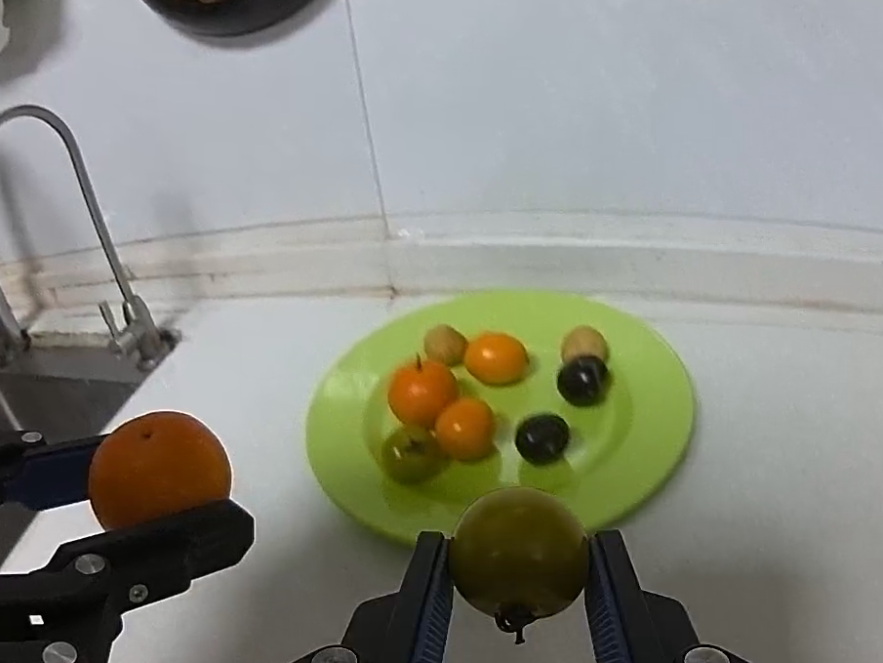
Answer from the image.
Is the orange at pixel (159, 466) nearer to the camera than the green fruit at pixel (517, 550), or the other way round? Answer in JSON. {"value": "green fruit"}
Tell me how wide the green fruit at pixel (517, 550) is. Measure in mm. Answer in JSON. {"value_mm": 26}
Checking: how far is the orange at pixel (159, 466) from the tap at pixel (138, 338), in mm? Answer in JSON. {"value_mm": 399}
